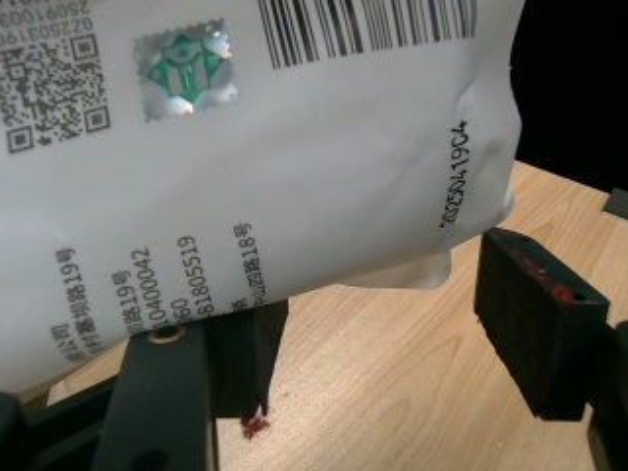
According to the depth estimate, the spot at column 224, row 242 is five centimetres from the camera.
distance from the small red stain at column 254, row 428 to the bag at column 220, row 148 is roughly fifteen centimetres
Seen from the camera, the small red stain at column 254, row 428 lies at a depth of eighteen centimetres.
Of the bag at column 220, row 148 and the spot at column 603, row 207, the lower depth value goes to the bag at column 220, row 148.
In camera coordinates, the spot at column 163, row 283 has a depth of five centimetres.
